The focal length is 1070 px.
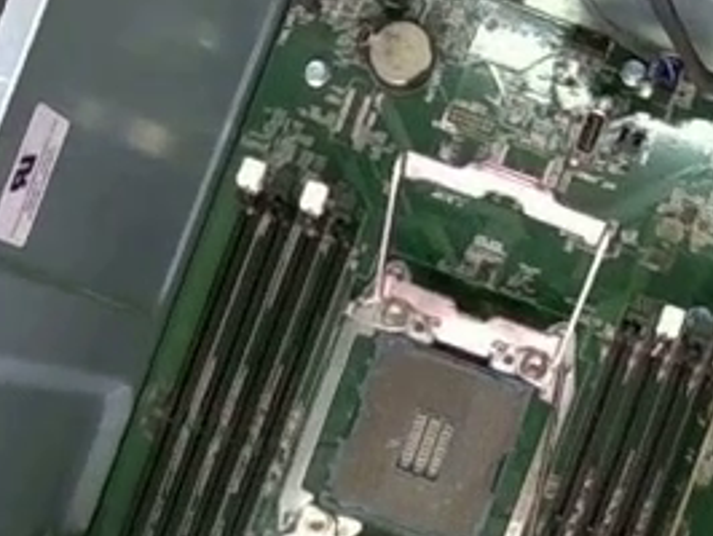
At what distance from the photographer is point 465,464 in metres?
0.328

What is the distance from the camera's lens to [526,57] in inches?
13.72

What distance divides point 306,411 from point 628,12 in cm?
16.9

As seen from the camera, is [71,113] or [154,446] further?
[154,446]

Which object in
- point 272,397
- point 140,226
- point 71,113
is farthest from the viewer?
point 272,397

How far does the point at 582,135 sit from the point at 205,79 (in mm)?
112

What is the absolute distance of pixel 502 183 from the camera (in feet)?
1.114

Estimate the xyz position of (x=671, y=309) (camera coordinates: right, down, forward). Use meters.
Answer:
(0.094, 0.012, 0.312)

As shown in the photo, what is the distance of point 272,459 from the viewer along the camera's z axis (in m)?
0.339

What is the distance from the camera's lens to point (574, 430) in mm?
325

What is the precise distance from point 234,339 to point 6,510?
0.087 meters

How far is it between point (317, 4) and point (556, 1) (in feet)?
0.259

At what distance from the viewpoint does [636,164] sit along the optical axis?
0.339 meters

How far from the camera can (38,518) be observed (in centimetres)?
31.6

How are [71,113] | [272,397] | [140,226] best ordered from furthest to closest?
1. [272,397]
2. [140,226]
3. [71,113]

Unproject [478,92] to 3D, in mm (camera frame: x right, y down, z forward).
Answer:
(40, -55, 349)

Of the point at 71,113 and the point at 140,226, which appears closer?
the point at 71,113

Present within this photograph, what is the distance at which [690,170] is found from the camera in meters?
0.336

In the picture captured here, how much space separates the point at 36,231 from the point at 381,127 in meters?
0.130

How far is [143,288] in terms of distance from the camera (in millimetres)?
328

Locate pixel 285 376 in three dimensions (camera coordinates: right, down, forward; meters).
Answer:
(-0.022, 0.034, 0.339)

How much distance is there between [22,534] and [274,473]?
2.96 inches

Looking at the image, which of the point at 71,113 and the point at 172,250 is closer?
the point at 71,113
